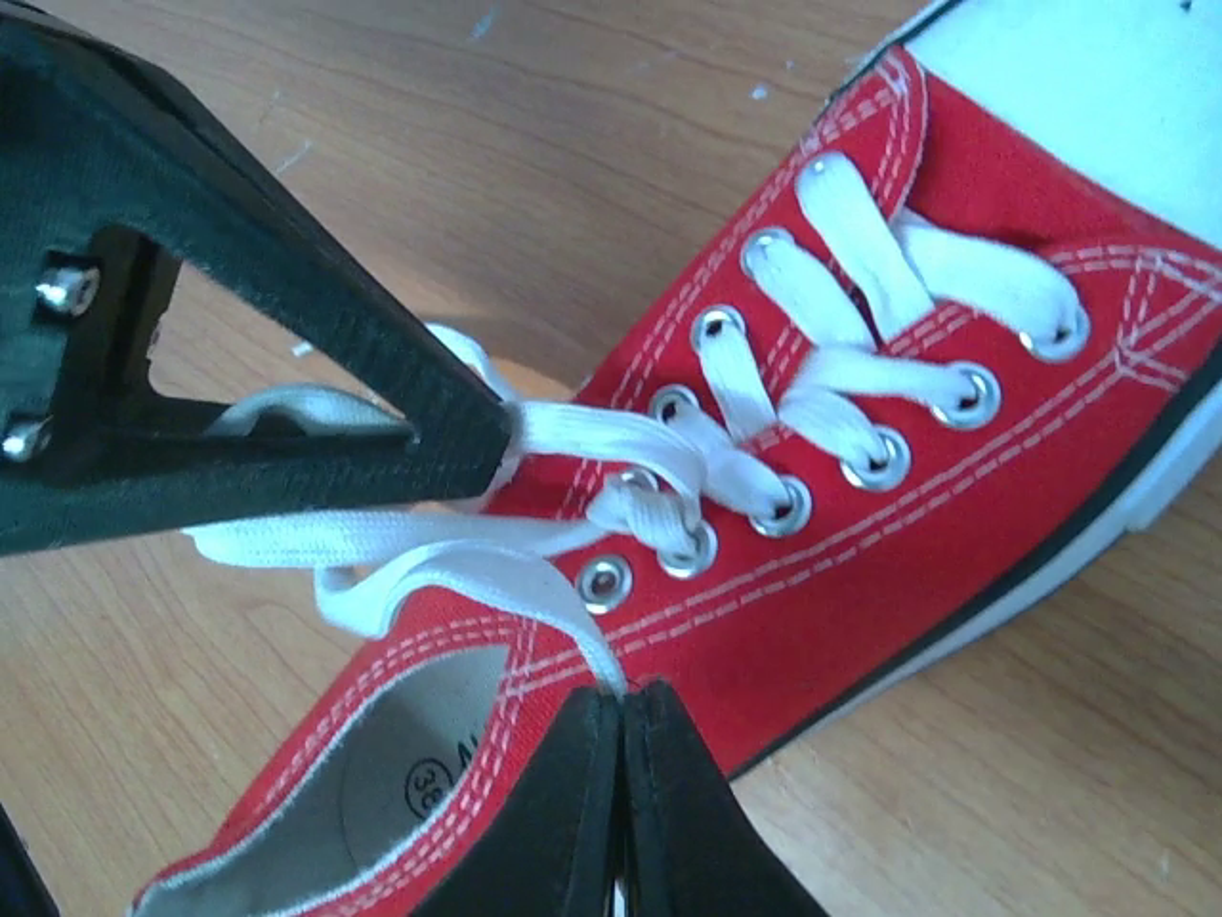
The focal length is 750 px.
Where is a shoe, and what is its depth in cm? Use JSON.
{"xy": [927, 377], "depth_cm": 11.1}
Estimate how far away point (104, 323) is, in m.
0.106
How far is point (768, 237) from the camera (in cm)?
13.0
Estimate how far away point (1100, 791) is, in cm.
13.1
